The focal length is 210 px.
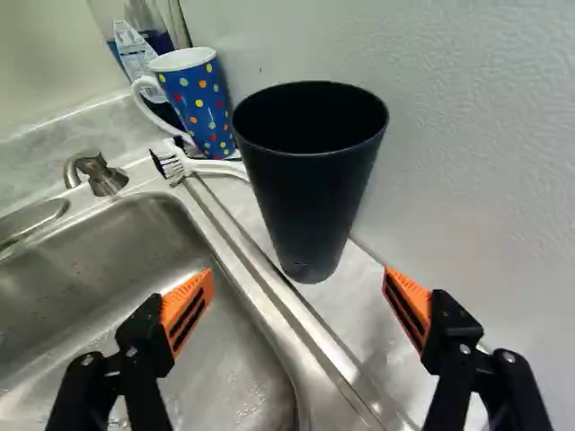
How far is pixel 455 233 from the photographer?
159 mm

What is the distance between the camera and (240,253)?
0.265 metres

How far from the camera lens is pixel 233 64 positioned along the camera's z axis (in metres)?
0.281

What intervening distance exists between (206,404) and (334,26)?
500mm

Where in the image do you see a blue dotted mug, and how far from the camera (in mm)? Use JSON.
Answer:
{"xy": [198, 103], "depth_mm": 298}

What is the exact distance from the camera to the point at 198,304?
158mm

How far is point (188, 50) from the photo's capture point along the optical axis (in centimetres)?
30.6

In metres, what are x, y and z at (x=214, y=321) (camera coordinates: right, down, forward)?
(-0.155, 0.186, 0.405)

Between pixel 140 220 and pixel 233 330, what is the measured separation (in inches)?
9.86

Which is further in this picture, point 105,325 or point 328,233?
point 105,325

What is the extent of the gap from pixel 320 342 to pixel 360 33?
9.64 inches

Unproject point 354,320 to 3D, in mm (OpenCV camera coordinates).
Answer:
(58, 95, 212)

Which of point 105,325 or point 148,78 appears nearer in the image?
point 148,78

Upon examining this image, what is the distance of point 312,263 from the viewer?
0.638ft

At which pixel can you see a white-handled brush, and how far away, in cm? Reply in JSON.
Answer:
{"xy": [202, 167], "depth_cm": 33.3}

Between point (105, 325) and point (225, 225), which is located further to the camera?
point (105, 325)

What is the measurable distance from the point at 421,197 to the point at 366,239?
0.093 m

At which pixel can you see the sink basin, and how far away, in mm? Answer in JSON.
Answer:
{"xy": [99, 269], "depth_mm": 356}

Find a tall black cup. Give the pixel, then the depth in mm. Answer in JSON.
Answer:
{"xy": [307, 193], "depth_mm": 118}

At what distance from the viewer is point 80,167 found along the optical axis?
30.4 centimetres

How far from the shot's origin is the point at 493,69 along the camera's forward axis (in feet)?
0.323
